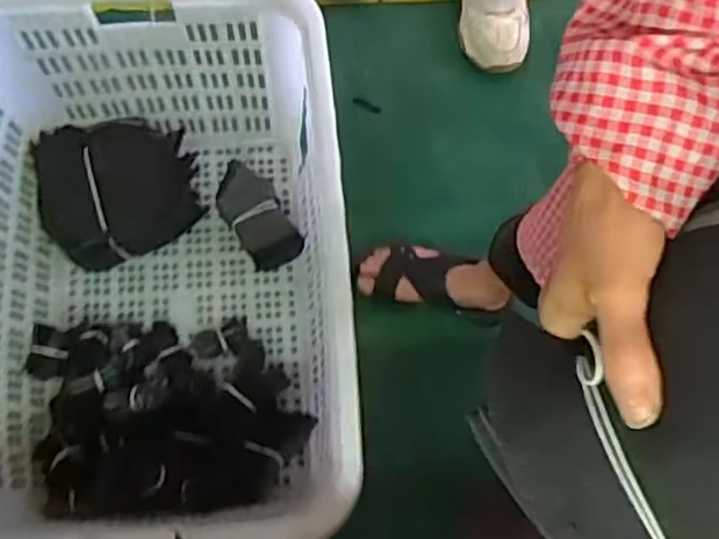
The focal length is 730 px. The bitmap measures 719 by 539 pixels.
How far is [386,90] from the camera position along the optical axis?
3.904 feet

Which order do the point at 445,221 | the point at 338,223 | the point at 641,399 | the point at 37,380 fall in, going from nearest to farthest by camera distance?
1. the point at 641,399
2. the point at 338,223
3. the point at 37,380
4. the point at 445,221

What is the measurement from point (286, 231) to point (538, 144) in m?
0.424

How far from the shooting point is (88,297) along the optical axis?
3.594ft

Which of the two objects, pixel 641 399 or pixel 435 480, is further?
pixel 435 480

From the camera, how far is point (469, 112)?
118.7 cm

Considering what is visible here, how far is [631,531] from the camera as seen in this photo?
0.302 metres

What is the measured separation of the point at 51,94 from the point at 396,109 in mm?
514

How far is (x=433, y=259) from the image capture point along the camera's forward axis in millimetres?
1078

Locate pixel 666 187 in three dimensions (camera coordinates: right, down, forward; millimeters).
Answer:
(127, -34, 304)

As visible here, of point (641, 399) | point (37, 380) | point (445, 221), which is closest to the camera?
point (641, 399)

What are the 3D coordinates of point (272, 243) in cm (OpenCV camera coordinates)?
(-12.8, -3.8, 108.0)

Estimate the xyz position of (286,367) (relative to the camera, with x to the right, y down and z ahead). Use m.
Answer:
(-0.107, 0.143, 1.073)

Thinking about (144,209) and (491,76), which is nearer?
(144,209)

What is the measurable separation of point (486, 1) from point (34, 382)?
35.20 inches

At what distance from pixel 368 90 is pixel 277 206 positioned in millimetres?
246

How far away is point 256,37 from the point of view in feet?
3.140

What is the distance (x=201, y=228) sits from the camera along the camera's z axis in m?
1.139

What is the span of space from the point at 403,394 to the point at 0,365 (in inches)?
22.59

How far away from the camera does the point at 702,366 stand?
11.31 inches

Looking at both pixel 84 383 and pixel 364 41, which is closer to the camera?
pixel 84 383

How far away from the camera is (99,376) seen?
1024mm

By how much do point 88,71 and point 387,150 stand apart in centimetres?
45.2
